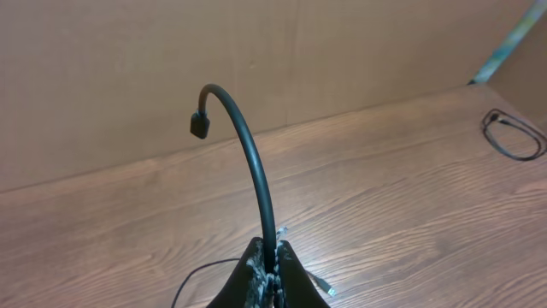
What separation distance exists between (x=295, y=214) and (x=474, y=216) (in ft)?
1.420

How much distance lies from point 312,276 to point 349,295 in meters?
0.081

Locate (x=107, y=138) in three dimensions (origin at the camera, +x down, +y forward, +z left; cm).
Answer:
(-3.8, 64.0, 38.8)

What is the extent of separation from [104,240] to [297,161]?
0.483 m

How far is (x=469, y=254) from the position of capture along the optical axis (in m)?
0.606

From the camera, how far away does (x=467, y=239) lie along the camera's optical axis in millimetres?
626

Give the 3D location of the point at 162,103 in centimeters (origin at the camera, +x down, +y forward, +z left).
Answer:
(-11.2, 61.6, 24.8)

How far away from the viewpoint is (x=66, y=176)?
69.0 cm

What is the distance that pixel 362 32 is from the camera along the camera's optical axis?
642 millimetres

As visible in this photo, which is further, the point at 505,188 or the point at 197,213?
the point at 505,188

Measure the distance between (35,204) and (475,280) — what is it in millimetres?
992

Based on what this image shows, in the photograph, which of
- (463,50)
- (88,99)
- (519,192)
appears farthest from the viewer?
(463,50)

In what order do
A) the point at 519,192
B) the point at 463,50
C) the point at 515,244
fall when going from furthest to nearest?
1. the point at 463,50
2. the point at 519,192
3. the point at 515,244

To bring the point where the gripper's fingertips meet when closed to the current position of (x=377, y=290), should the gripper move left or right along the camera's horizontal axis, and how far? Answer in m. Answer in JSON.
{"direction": "right", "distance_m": 0.209}

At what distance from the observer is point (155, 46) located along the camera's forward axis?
1.687 ft

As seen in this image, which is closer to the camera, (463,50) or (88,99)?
(88,99)

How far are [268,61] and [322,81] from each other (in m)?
0.172

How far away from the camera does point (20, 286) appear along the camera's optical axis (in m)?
0.541

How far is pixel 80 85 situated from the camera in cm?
52.7

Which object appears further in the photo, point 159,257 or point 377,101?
point 377,101

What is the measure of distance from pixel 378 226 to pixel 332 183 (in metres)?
0.146

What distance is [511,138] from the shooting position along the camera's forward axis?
0.814 m

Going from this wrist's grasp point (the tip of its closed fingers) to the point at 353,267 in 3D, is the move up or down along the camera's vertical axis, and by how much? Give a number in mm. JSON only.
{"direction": "down", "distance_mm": 204}

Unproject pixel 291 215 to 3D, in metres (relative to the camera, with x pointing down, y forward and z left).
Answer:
(0.141, 0.649, -0.040)

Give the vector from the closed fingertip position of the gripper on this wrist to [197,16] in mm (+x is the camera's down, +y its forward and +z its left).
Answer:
(-282, 403, 139)

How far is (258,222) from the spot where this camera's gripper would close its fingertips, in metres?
0.557

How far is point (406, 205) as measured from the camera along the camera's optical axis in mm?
673
